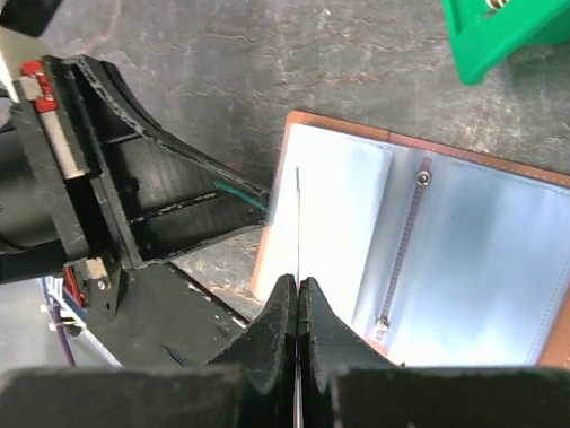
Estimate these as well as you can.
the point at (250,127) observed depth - 26.2 centimeters.
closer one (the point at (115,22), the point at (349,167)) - The point at (349,167).
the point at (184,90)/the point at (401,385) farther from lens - The point at (184,90).
